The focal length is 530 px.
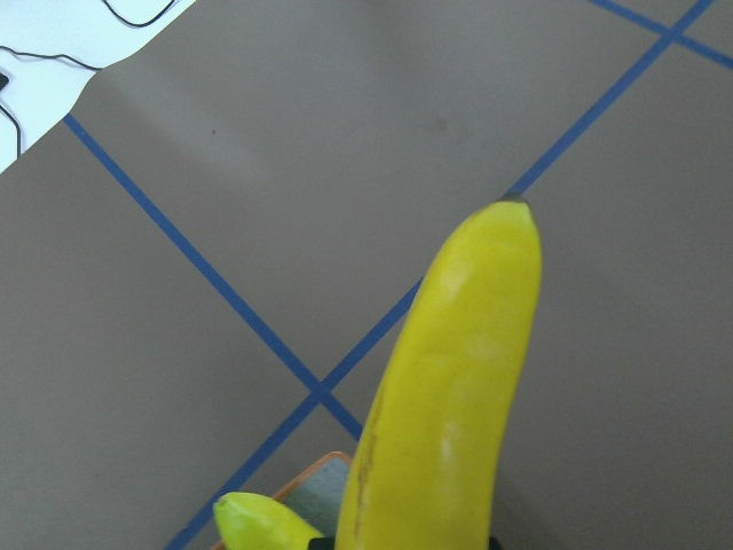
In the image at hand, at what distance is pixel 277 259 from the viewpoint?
1.418ft

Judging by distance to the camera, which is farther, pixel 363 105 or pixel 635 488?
pixel 363 105

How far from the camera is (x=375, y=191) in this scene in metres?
0.435

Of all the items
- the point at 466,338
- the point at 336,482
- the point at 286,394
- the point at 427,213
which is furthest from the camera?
the point at 427,213

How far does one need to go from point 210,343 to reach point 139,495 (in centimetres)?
12.0

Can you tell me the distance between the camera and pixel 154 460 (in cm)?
39.6

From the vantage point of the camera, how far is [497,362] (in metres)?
0.140

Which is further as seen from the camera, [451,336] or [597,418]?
[597,418]

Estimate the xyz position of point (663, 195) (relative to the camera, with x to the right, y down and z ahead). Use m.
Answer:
(0.215, -0.059, 0.384)

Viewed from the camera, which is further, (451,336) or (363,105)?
(363,105)

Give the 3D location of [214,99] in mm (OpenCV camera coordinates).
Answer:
(-144, -170, 506)

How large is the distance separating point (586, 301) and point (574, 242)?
1.79 inches

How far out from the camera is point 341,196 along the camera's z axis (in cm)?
44.0

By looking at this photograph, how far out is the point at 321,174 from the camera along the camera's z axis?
17.79 inches

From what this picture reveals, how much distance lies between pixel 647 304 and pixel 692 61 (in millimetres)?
207

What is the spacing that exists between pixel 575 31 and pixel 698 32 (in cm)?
9.4

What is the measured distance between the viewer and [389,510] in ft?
0.419

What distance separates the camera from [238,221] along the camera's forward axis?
453 mm

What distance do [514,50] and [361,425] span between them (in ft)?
1.099

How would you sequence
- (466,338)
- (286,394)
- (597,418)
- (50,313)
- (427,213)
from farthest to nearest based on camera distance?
(50,313) → (427,213) → (286,394) → (597,418) → (466,338)

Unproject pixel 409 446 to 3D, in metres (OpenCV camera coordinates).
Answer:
(0.011, 0.042, 0.132)

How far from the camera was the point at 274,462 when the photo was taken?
37.7 cm

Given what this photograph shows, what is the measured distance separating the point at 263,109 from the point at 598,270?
319 millimetres
